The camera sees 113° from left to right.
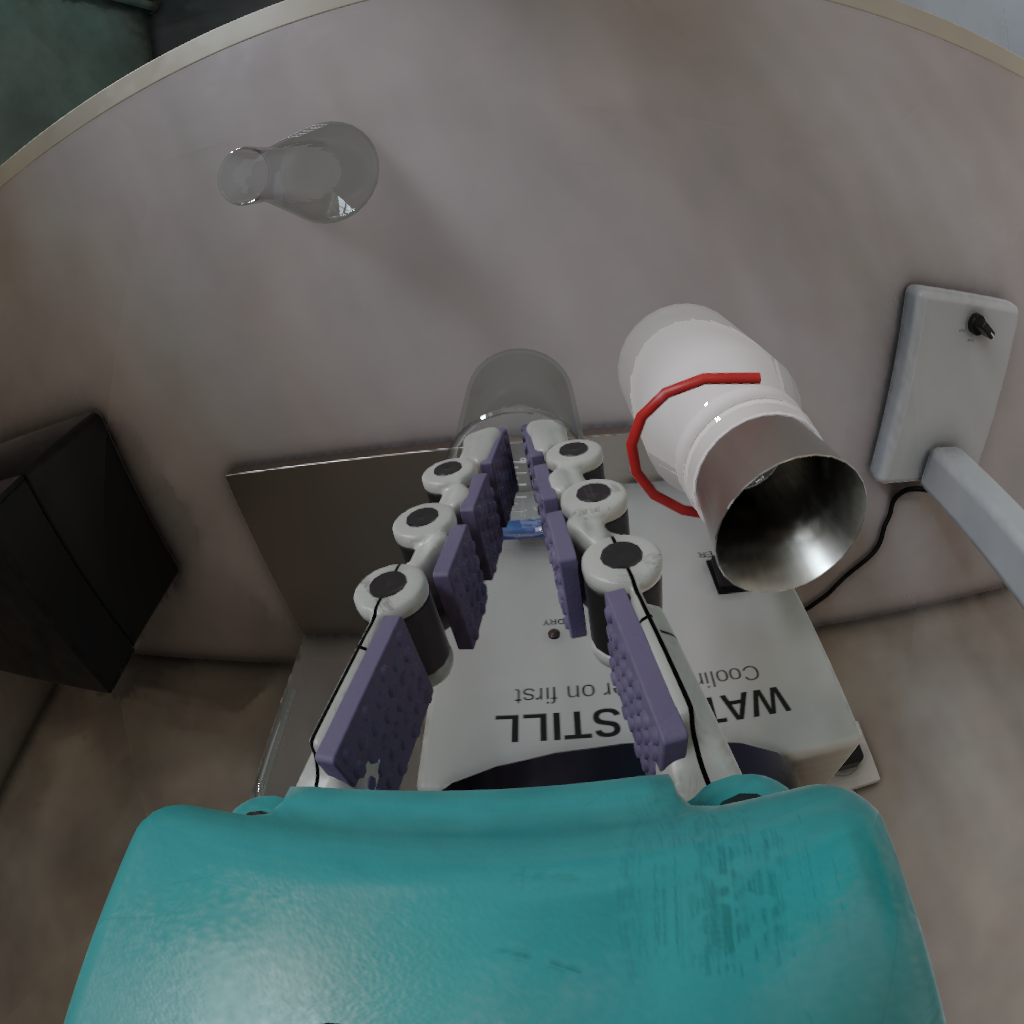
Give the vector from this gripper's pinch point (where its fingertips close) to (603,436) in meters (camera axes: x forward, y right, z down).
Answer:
(0.293, 0.077, -0.057)

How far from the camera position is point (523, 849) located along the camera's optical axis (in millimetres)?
38

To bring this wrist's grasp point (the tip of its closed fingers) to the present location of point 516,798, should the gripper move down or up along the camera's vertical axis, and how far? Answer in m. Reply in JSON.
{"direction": "down", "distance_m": 0.037}

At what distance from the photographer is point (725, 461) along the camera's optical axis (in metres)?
0.239

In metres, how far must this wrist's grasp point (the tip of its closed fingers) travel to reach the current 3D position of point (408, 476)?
0.337

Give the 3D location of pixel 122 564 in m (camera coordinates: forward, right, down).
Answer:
(0.466, -0.436, 0.059)

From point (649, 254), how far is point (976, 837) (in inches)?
27.13

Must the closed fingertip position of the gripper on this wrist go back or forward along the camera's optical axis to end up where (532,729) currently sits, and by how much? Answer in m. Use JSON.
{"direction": "forward", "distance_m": 0.128}

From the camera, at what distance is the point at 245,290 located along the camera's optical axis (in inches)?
14.87

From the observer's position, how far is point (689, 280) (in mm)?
372

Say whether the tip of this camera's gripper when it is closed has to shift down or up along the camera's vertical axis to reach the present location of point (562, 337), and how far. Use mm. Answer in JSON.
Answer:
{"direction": "up", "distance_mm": 134}

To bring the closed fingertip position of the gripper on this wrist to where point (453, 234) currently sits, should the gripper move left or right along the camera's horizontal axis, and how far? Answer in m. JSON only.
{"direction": "left", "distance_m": 0.047}

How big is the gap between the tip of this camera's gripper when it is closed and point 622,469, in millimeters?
329

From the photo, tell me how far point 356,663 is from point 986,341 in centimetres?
59.0

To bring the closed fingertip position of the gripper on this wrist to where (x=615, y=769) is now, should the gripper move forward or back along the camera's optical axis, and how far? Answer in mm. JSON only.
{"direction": "forward", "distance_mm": 54}

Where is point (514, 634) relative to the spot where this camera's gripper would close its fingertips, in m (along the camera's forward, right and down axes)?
(0.189, 0.000, 0.090)

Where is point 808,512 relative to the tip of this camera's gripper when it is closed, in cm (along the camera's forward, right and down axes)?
(12.0, 17.1, 0.9)

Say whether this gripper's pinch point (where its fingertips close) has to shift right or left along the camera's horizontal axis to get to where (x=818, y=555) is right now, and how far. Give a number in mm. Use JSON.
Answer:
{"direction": "right", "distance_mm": 168}

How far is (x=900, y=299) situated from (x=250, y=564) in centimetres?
74.9

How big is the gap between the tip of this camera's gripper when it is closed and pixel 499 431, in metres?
0.019
